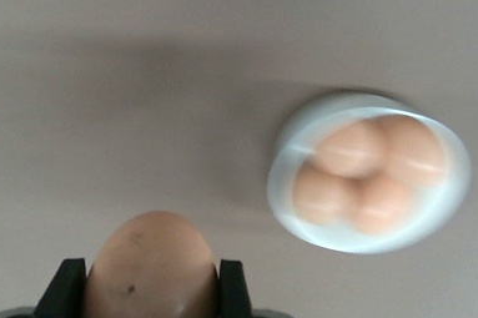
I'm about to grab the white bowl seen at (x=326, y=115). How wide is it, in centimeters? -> Maybe 11.5 cm.
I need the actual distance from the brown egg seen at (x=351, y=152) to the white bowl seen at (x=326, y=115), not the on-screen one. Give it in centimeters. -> I get 3.2 cm.
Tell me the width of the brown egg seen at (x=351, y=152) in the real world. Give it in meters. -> Approximately 0.043 m.
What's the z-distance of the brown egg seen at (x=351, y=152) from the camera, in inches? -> It's 11.9 in away.
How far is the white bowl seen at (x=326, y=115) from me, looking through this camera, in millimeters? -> I'd estimate 321 mm.
